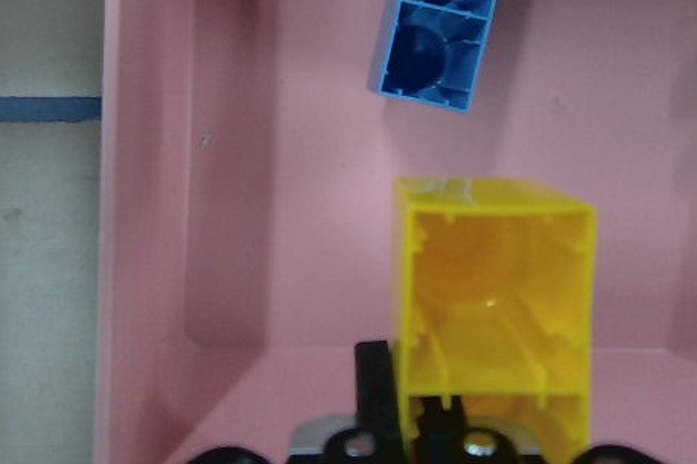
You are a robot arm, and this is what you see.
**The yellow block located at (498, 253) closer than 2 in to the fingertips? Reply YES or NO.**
YES

